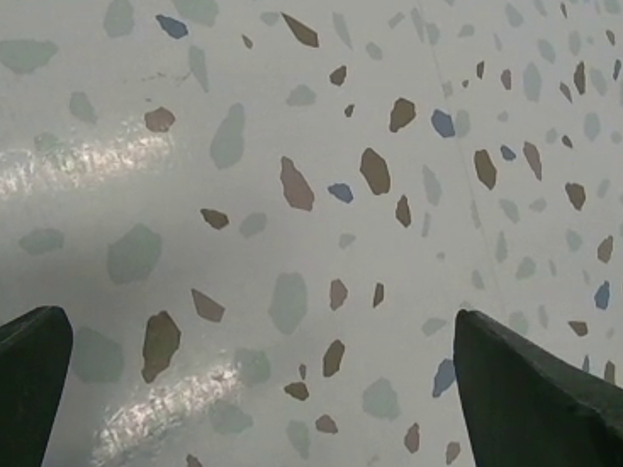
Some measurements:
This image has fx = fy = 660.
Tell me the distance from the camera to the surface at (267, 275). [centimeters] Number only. 22.3
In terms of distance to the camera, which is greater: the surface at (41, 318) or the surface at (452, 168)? surface at (452, 168)
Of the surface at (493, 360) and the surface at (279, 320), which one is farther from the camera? surface at (279, 320)
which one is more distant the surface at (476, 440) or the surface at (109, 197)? surface at (109, 197)
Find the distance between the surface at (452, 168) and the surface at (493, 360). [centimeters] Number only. 17.8
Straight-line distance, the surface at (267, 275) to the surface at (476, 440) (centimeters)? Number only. 10.5
